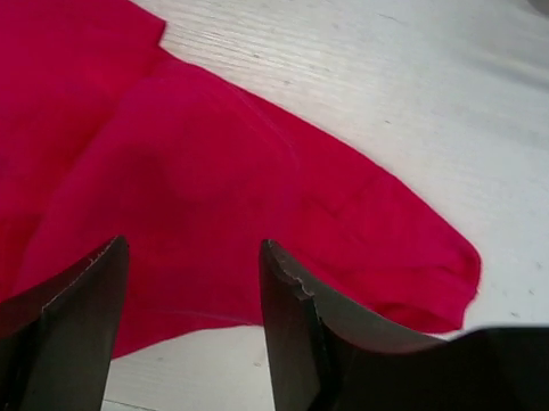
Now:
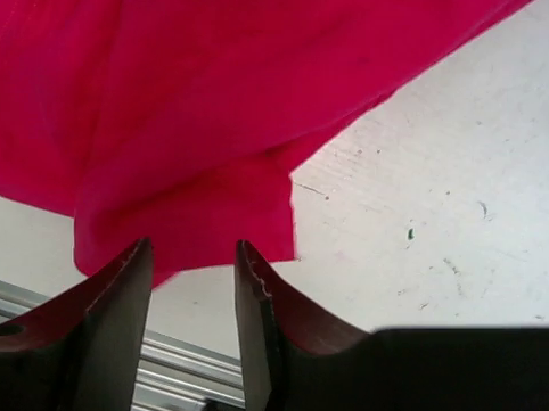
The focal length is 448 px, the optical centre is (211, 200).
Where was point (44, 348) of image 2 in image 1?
on the gripper
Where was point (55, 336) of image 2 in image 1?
on the gripper
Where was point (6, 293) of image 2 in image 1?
out of view
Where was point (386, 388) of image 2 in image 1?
on the gripper
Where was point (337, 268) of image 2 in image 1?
hidden
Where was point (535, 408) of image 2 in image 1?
on the gripper
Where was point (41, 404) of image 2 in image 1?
on the gripper
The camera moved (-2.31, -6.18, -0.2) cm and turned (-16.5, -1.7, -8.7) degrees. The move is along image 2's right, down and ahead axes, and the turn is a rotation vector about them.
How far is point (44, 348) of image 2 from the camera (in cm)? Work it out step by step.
In image 1: it moves with the camera, so can't triangulate
Estimated depth ~ 5.9 cm
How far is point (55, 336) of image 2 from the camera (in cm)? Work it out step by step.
In image 1: it moves with the camera, so can't triangulate
Estimated depth ~ 6.9 cm
